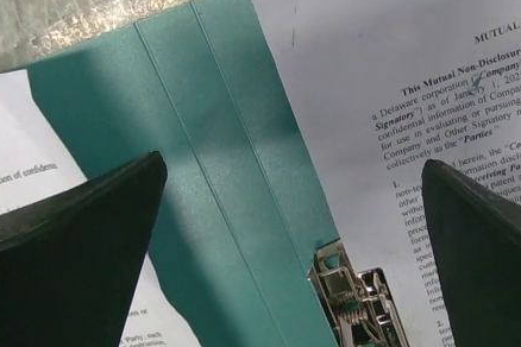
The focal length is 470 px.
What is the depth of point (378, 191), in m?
0.18
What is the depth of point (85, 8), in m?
0.16
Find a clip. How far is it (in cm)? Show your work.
Position in the image: (370, 325)
Opposite edges: (334, 332), (396, 310)
Size in the image = sqrt((396 - 334)^2 + (332 - 310)^2) = 66 px
Physical size: about 2.7 cm
Depth = focal length * physical size / size in the image = 470 * 2.7 / 66 = 19.2 cm
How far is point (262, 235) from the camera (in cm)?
18.2
